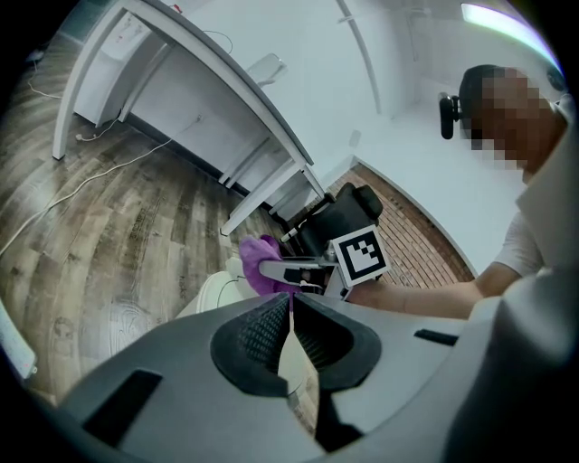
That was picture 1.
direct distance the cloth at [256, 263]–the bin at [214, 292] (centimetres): 8.7
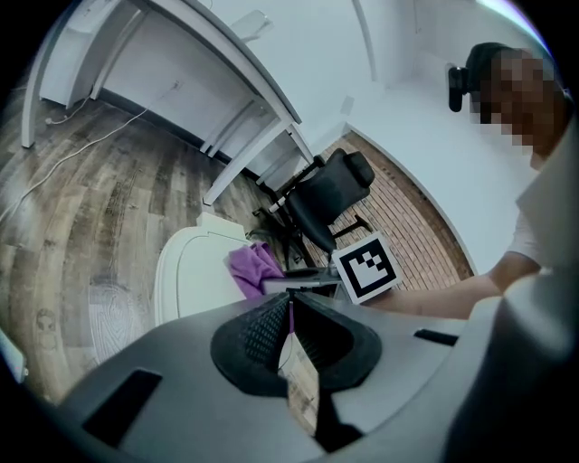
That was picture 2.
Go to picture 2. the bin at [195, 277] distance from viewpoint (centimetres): 15.0
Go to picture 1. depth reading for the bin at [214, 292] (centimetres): 20.0
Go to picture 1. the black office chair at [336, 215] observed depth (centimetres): 119.5
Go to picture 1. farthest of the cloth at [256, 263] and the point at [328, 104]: point at [328, 104]
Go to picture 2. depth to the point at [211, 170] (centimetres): 106.0
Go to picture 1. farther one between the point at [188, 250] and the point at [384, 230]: point at [384, 230]
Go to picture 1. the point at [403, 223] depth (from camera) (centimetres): 115.3
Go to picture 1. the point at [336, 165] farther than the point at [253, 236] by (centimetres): 44.6
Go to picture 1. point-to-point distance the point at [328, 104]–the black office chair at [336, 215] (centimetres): 115.9
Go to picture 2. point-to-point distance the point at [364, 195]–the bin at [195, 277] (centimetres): 136.3
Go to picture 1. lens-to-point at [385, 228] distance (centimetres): 124.9
